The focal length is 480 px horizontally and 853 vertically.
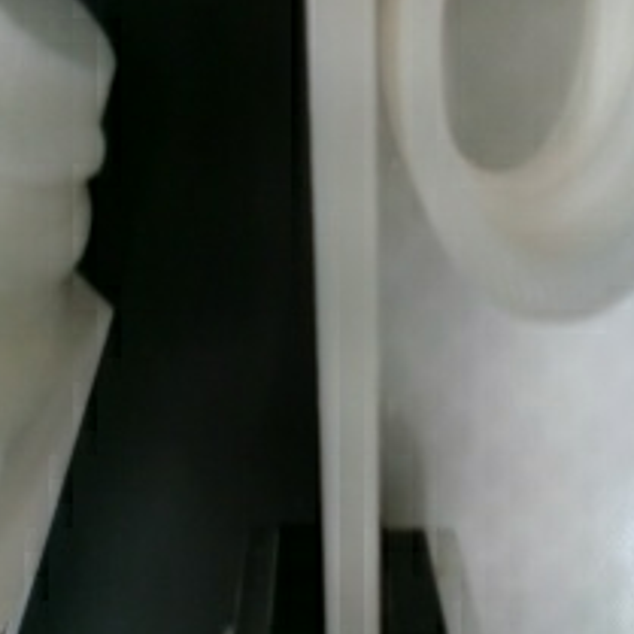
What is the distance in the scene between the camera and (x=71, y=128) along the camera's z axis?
6.2cm

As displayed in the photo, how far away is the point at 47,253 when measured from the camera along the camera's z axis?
0.216ft

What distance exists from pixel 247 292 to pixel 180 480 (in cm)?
2.6

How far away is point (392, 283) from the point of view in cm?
7.3

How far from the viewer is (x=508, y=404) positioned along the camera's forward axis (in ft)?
0.275

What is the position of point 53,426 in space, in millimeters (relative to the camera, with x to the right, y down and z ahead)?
(-43, 10, 79)

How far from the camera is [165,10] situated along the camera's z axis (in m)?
0.077

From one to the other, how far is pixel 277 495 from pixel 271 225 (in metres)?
0.030

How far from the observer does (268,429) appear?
0.090 meters

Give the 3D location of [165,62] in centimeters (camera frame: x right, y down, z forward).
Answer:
(-2.5, -2.4, 7.9)

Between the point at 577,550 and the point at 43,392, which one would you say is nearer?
the point at 43,392

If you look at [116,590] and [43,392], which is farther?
[116,590]

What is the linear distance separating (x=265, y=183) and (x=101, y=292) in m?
0.032

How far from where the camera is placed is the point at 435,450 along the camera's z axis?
73 millimetres

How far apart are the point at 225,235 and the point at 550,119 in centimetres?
5.3

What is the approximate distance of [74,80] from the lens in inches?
2.41

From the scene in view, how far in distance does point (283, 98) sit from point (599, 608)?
79 millimetres

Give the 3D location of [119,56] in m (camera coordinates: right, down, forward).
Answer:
(-0.032, -0.024, 0.079)

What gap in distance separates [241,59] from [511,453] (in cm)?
6.0

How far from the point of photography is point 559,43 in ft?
0.228

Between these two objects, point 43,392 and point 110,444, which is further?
point 110,444
